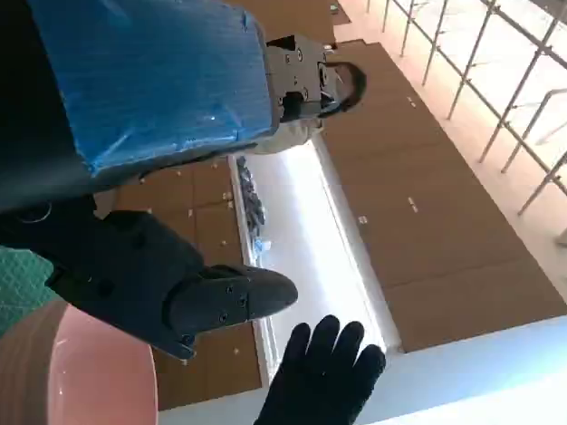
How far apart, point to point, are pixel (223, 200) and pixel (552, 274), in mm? 2150 millimeters
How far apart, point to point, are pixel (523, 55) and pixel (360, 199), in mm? 1802 millimeters
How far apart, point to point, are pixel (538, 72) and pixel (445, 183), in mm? 1257 millimeters
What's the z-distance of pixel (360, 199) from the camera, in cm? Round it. 229 centimeters
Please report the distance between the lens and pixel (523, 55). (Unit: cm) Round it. 271 centimeters
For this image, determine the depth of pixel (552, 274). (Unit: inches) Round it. 87 inches
